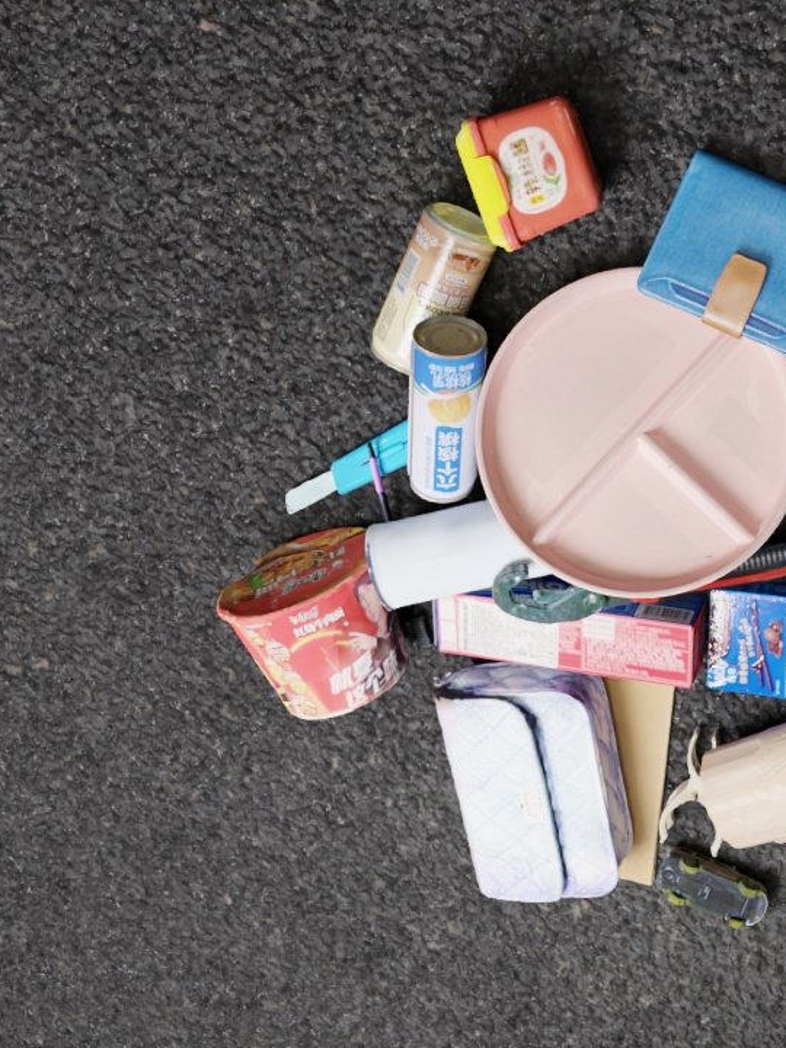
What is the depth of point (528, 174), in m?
0.867
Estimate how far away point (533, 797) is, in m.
1.037
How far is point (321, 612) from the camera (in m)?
1.012
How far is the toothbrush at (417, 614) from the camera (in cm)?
107.4
